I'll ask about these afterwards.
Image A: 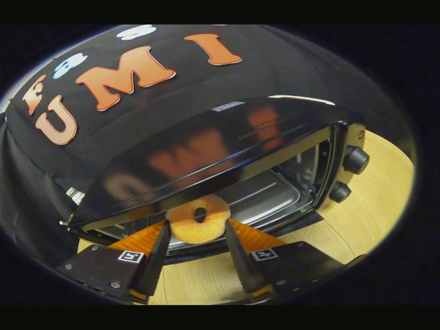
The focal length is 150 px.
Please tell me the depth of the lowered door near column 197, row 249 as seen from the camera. 206 mm
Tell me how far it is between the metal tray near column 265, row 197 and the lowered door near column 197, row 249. 147 mm
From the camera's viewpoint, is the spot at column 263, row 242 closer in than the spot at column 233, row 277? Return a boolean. True
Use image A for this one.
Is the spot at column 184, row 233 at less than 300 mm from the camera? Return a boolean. True
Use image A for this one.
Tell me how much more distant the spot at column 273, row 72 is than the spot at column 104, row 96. 122 mm
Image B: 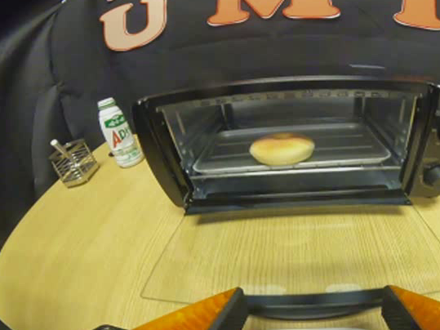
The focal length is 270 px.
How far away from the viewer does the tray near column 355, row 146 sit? 322 mm
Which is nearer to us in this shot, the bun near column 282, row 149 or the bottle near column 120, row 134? The bun
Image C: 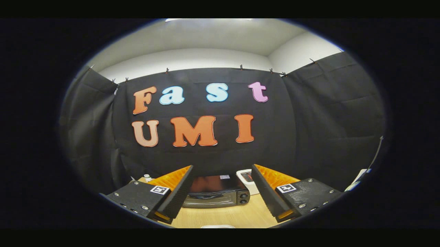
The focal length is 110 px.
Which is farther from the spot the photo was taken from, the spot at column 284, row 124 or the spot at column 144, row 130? The spot at column 284, row 124
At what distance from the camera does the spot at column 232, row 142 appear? 946 mm
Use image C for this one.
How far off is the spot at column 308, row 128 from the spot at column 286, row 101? 401 mm
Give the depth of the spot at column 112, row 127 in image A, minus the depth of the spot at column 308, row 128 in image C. -313 mm
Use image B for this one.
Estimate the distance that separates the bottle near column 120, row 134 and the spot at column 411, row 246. 598 mm
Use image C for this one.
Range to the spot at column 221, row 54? 1579 mm
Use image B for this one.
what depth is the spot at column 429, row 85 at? 195 mm
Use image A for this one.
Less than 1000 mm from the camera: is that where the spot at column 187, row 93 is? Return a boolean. True
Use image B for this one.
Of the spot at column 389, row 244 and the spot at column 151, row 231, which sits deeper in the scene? The spot at column 151, row 231
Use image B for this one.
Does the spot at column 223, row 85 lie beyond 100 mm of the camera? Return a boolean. True
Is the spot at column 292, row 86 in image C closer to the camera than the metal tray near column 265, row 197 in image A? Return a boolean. False
